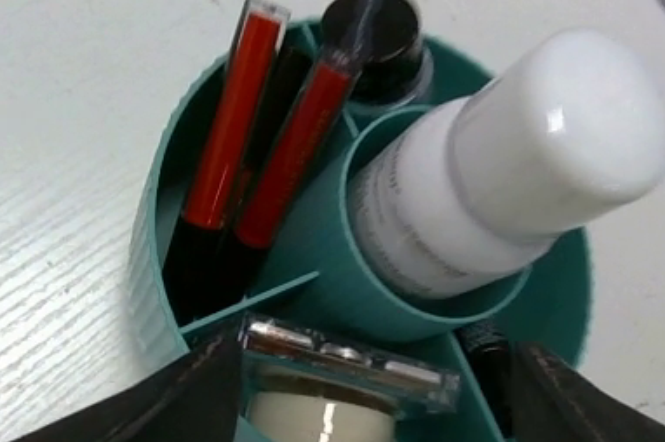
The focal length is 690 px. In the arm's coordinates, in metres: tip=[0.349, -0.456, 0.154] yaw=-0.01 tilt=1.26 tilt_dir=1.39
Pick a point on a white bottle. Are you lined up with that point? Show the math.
White bottle: pixel (563, 140)
Where the gripper would land if it went straight down: (281, 394)
Error right in the picture ≈ 0.013 m
Error up in the picture ≈ 0.030 m
Picture right, in the arm's axes = (cos(yaw), sin(yaw)) = (cos(-0.01), sin(-0.01)) = (1.000, -0.010)
Picture up, in the arm's axes = (-sin(yaw), cos(yaw)) = (0.010, 1.000)
Move = error right × picture right + error up × picture up = 0.013 × (1.000, -0.010) + 0.030 × (0.010, 1.000) = (0.013, 0.030) m
Target = tip + move = (0.349, -0.456) + (0.013, 0.030) = (0.362, -0.426) m
Distance to move = √(0.013² + 0.030²) = 0.033 m
Lined up (within 0.02 m)? 0.033 ≥ 0.02, so no
